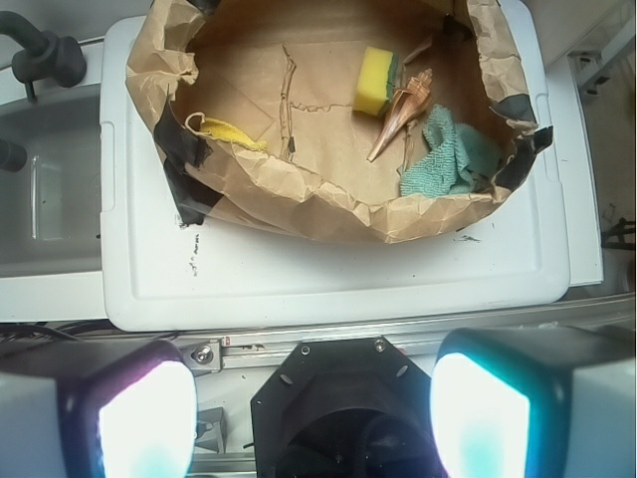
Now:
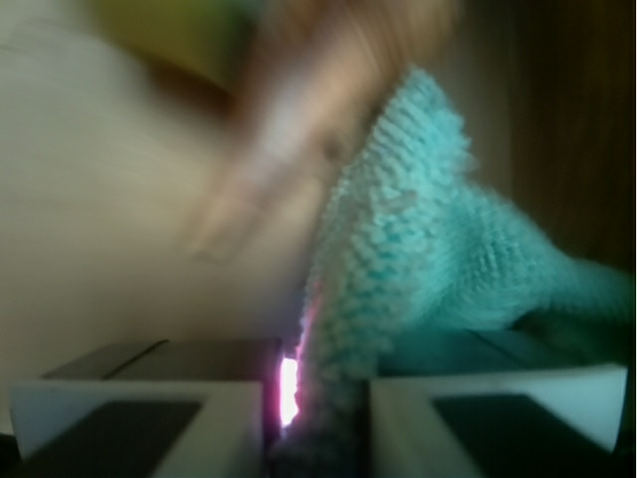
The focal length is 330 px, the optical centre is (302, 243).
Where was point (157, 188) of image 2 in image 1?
[351, 130]
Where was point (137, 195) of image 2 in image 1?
[346, 132]
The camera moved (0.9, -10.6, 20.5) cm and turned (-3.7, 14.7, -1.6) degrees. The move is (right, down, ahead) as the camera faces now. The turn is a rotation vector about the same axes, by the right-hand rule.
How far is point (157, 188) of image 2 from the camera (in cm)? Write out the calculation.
Same point in image 1: (351, 130)
Lens distortion: small
With the camera's turn undone = (351, 130) rotated by (3.7, -14.7, 1.6) degrees = (269, 107)
Parallax in x = 269 − 157 = 112 px
Pixels from centre = 269 − 302 = -33 px
Depth = (focal length × move right − pixels from centre × move ahead) ÷ parallax = (330 × 0.9 − (-33) × 20.5) ÷ 112 = (297 − (-676.5)) ÷ 112 = 973.5 ÷ 112 = 8.7 cm
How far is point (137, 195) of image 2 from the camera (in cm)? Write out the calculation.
Same point in image 1: (346, 132)
Lens distortion: small
With the camera's turn undone = (346, 132) rotated by (3.7, -14.7, 1.6) degrees = (264, 108)
Parallax in x = 264 − 137 = 127 px
Pixels from centre = 264 − 302 = -38 px
Depth = (focal length × move right − pixels from centre × move ahead) ÷ parallax = (330 × 0.9 − (-38) × 20.5) ÷ 127 = (297 − (-779)) ÷ 127 = 1076 ÷ 127 = 8.5 cm
